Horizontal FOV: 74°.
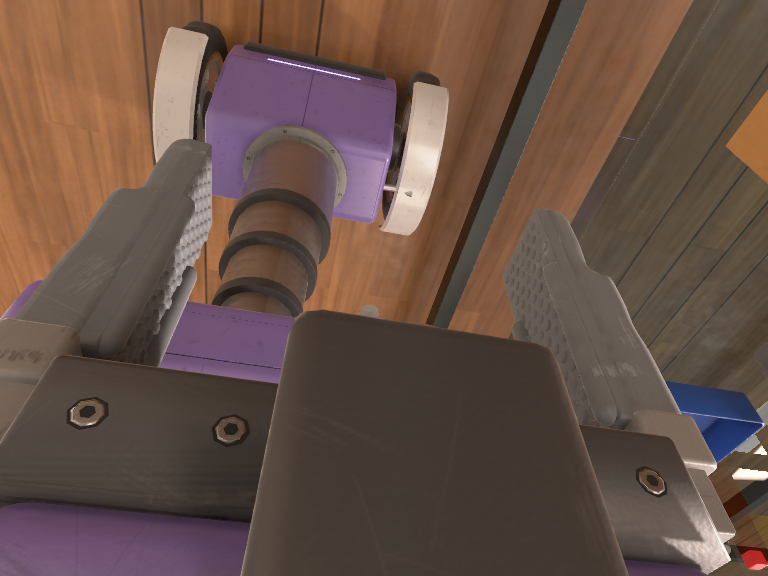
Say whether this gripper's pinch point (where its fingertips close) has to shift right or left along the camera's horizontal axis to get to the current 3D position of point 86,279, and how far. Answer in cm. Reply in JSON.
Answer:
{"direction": "left", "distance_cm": 5.0}

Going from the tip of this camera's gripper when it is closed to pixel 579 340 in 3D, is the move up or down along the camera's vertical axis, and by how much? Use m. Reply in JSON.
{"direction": "down", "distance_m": 0.034}

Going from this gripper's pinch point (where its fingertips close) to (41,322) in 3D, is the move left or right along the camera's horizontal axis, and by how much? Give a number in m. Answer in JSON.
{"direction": "left", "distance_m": 0.053}

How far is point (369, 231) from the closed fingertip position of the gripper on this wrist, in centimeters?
136.4

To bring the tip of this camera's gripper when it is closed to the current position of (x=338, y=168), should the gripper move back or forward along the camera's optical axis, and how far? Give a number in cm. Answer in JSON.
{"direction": "forward", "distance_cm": 80.5}

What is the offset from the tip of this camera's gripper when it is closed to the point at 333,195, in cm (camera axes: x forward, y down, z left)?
(75.0, -14.2, 8.6)

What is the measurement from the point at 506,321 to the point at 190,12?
1.284 metres

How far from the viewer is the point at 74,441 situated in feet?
0.202

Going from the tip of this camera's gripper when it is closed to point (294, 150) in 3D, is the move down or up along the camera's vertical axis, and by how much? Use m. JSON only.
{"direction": "up", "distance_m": 0.216}

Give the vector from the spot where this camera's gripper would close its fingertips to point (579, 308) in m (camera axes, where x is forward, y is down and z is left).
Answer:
(-0.036, 0.027, -0.050)

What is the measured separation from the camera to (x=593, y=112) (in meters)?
1.276

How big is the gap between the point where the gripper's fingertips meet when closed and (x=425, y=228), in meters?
1.364

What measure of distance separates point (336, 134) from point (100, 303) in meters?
0.900

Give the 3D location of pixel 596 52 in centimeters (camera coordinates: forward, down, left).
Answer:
(118.2, -54.6, -49.2)

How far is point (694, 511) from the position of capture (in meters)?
0.073

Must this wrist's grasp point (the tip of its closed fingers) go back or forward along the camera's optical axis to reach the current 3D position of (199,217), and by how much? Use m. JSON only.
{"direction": "back", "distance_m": 0.019}

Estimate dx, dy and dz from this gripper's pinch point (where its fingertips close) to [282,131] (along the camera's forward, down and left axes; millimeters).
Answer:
(756, -258, 178)

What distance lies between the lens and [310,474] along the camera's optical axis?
0.042 metres

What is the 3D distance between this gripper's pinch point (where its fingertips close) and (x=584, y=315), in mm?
69

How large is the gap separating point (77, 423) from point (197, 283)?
168.0cm
